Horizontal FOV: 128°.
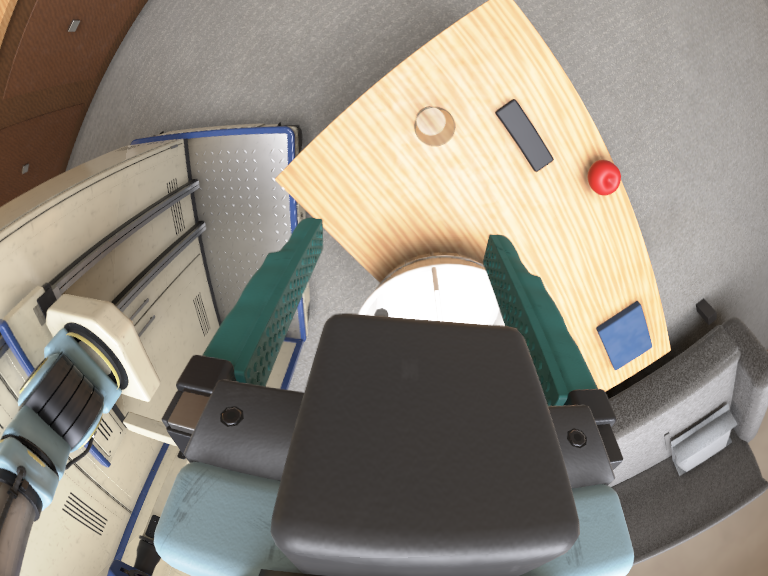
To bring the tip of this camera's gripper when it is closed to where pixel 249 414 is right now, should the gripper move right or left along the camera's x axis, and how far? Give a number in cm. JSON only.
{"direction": "left", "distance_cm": 3.6}

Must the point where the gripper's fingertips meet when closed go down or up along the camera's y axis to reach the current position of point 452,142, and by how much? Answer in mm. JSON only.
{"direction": "up", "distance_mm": 256}

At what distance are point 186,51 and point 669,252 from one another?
199.2cm

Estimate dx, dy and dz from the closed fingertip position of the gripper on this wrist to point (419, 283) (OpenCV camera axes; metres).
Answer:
(0.071, 0.013, 0.621)

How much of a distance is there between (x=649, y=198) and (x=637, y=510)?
1.684m

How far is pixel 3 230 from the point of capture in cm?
30.3

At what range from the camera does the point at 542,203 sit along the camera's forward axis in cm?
66.4

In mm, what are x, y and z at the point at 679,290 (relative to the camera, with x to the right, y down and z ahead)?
(1393, 12, 1199)

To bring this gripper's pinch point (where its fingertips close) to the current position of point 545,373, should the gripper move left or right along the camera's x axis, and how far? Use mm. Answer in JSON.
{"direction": "right", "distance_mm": 36}

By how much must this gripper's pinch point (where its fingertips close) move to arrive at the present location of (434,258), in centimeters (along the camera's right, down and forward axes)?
(9.3, -3.7, 52.7)

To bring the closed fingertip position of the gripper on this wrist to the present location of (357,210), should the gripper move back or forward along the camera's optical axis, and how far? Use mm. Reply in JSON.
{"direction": "forward", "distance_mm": 536}

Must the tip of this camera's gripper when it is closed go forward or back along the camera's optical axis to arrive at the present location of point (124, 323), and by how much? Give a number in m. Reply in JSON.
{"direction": "forward", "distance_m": 0.233}

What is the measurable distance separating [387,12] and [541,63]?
0.531 meters

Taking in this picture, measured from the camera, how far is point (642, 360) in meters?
0.908

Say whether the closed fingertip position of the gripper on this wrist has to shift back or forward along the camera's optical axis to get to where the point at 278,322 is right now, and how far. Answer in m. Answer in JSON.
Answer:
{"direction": "back", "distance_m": 0.061}

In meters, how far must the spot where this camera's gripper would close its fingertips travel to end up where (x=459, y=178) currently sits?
0.541

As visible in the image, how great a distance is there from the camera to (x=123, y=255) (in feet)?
2.097

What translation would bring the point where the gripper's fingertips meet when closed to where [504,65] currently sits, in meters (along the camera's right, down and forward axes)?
(0.213, -0.389, 0.350)

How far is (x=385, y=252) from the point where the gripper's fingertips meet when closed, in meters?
0.590

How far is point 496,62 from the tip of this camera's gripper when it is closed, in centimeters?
56.1
